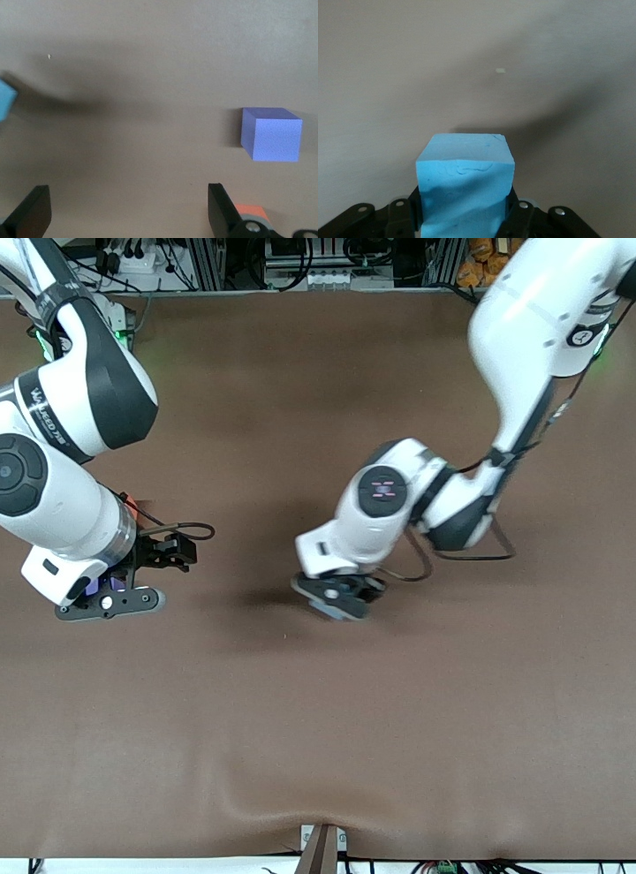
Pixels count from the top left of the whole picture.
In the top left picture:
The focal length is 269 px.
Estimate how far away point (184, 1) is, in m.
0.377
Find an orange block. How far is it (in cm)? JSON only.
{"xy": [251, 210], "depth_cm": 43.3}
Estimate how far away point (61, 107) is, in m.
0.423
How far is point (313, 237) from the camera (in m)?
0.094
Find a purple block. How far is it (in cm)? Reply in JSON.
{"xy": [272, 133], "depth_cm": 35.1}
